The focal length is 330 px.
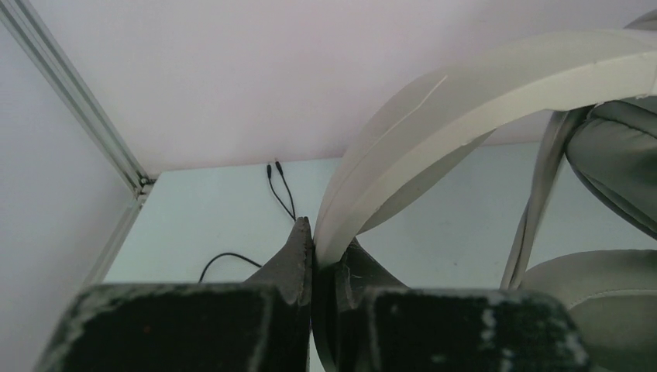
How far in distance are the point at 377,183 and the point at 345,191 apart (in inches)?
0.47

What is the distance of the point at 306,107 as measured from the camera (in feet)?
1.884

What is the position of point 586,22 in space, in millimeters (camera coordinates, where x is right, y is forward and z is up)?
(365, 472, 236)

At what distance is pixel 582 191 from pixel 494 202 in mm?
137

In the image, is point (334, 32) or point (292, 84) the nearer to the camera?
point (334, 32)

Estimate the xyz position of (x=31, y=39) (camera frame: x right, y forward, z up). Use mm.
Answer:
(-429, 473, 210)

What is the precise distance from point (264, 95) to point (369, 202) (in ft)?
1.679

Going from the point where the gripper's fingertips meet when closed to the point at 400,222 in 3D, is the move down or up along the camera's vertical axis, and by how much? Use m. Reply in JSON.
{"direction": "down", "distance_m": 0.037}

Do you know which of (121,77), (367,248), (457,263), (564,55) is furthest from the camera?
(121,77)

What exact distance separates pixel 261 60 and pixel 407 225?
0.342m

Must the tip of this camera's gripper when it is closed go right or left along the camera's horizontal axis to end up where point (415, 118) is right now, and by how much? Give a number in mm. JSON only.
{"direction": "right", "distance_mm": 24}

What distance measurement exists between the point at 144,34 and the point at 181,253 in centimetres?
33.5

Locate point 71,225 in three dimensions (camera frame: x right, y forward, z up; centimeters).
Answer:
(-42.2, 53.7, -6.3)

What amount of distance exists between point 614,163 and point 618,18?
1.736 feet

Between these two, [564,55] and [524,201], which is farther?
[524,201]

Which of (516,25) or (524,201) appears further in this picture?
(524,201)

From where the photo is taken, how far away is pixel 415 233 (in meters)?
0.500

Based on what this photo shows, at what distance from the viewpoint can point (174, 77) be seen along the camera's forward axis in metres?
0.537

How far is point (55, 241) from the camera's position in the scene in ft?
1.663

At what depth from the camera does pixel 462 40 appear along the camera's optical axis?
1.615 ft

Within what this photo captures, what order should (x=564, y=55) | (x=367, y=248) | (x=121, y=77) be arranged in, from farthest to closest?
1. (x=121, y=77)
2. (x=367, y=248)
3. (x=564, y=55)

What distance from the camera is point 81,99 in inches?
21.55

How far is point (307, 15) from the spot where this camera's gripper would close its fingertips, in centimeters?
41.3

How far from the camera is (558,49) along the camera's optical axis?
7.8cm

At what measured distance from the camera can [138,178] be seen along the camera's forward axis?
678 millimetres

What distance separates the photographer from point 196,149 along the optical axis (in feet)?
2.101

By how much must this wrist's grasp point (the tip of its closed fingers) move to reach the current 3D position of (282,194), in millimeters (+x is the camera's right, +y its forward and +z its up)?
(-83, 440, 3)
